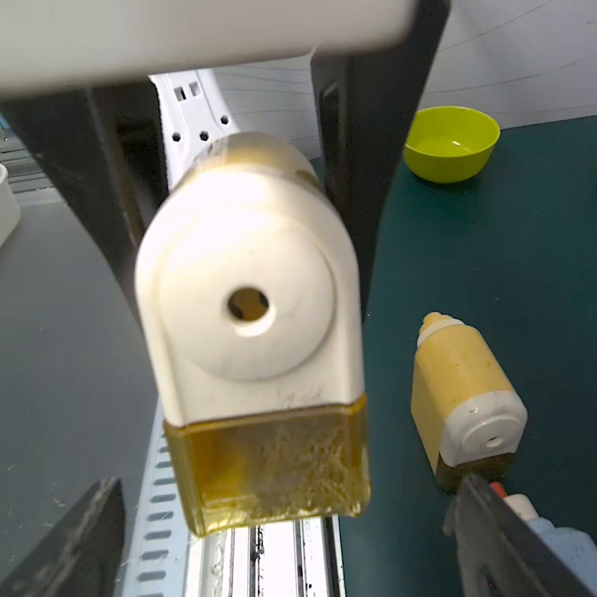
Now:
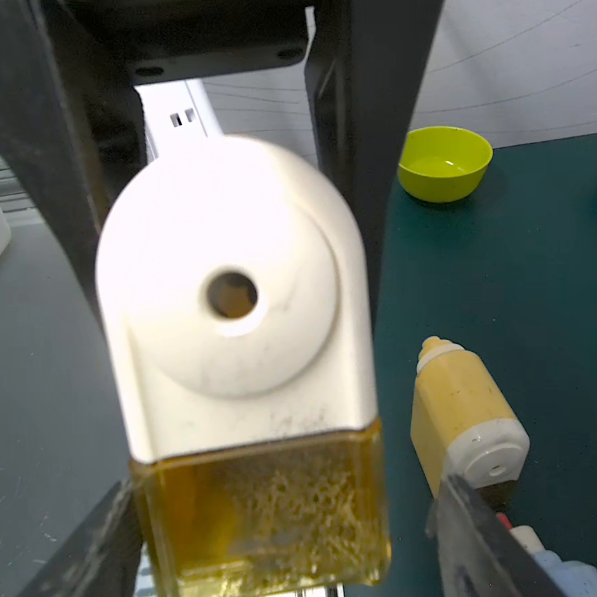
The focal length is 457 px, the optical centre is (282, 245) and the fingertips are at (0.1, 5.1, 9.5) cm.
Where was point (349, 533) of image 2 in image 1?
[338, 477]
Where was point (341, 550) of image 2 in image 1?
[331, 490]
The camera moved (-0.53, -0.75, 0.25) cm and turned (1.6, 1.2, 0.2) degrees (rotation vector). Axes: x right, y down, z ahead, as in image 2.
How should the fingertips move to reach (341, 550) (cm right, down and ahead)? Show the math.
In image 1: (331, 490)
Lens distortion: small
With the camera's turn undone = (331, 490) rotated by (-1.6, -1.2, -0.2) degrees = (323, 506)
Parallax in y = 506 - 550 = -44 px
Pixels from centre = 506 - 245 = 261 px
Depth = (focal length * move down - pixels from centre * move ahead) / parallax = (457 * (-0.75) - 261 * 0.25) / (-44) = (-342.75 - 65.25) / (-44) = -408 / (-44) = 9.3 cm
Right of the camera ~ 1.2 cm
Down from the camera ~ 5.8 cm
From the fingertips = (right, down, depth) - fingertips = (1.2, 5.8, 9.3) - (0.1, 5.1, 9.5) = (1.1, 0.7, -0.2) cm
Between the fingers? yes
